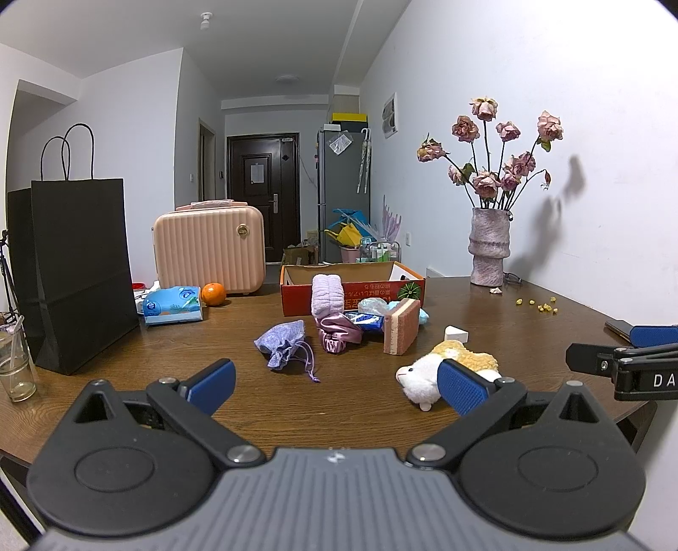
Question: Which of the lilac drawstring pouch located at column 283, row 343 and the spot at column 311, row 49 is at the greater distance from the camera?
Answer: The spot at column 311, row 49

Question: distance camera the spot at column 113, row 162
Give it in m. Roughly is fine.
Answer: 2.42m

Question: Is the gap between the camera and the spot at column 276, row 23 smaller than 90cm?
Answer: No

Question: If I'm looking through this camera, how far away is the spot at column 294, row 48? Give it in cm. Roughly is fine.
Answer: 269cm

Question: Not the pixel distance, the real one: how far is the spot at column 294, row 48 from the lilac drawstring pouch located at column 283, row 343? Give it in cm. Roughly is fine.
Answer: 346cm

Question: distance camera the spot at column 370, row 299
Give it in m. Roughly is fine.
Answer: 0.61m

